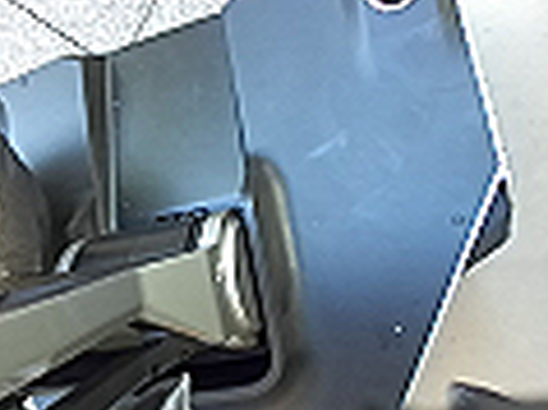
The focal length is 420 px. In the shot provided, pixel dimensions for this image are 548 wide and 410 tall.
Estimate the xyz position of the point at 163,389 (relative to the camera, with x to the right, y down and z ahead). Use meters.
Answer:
(-0.032, 0.054, 0.121)

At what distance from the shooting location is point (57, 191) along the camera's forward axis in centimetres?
51.1

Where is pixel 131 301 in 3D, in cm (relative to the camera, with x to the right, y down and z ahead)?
(-8.9, 6.0, 25.6)

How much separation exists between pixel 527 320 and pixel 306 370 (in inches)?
16.38

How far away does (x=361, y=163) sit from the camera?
405mm

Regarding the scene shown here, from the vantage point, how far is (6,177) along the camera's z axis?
0.351m

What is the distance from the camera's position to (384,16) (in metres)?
0.410

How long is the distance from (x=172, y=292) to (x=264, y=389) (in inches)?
5.90

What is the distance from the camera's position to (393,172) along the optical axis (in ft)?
1.302

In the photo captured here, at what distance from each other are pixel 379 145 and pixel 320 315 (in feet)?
0.568

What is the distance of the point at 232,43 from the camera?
0.456 m

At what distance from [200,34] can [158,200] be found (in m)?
0.218

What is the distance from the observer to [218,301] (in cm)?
33.4

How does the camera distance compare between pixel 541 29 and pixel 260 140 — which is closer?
pixel 260 140

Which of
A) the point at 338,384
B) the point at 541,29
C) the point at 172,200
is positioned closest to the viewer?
the point at 338,384

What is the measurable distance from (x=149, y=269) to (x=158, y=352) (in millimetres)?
59

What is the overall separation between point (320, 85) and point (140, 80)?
256 millimetres

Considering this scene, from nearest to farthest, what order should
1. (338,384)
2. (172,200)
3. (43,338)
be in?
1. (43,338)
2. (338,384)
3. (172,200)

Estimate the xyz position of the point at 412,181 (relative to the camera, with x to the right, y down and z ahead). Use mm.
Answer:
(129, -22, 392)

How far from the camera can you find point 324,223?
405 millimetres

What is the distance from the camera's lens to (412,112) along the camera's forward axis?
0.398 m

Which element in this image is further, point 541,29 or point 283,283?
point 541,29

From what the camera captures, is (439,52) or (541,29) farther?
(541,29)
